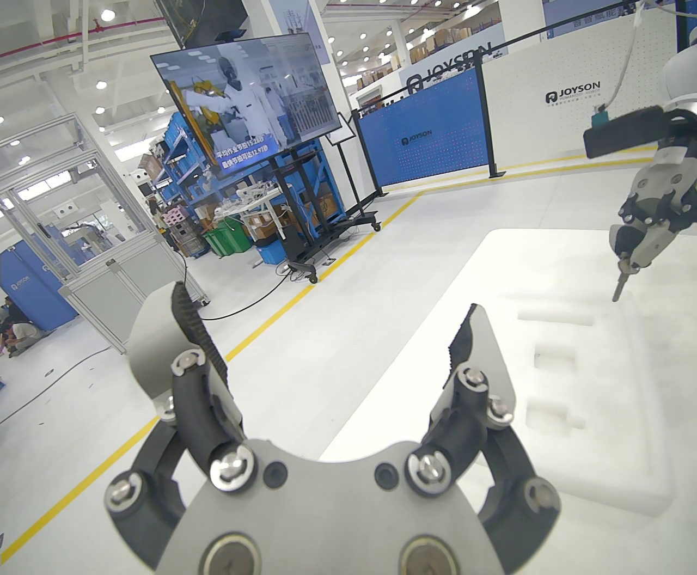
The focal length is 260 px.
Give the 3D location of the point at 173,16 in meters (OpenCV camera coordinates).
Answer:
(-1.429, -2.476, 2.084)

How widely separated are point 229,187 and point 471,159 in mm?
3247

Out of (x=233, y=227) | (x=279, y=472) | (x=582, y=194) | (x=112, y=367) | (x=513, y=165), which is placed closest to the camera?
(x=279, y=472)

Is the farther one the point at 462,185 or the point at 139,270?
the point at 462,185

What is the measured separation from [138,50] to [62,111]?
1535mm

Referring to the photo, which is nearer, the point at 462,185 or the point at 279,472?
the point at 279,472

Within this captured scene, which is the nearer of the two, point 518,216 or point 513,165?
point 518,216

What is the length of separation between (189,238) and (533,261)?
572.3 centimetres

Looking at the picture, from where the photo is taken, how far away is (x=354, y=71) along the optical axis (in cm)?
386.9

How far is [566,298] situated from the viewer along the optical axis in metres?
0.414

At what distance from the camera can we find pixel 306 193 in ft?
9.277

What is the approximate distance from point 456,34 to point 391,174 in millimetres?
1993

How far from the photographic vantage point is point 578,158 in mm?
2236

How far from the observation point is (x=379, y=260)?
2194 mm

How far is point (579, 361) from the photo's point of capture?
330 millimetres

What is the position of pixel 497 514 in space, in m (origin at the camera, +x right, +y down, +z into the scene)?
(0.043, 0.058, 0.063)

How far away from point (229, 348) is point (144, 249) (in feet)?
4.586

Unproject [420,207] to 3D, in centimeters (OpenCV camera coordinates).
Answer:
(95.9, -93.7, 284.3)

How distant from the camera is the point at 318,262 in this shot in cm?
267.1

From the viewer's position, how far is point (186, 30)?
82.47 inches

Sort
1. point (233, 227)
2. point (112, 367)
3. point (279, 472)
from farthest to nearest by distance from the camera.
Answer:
point (233, 227), point (112, 367), point (279, 472)

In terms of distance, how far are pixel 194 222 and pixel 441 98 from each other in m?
4.583

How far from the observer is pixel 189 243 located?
515.0cm
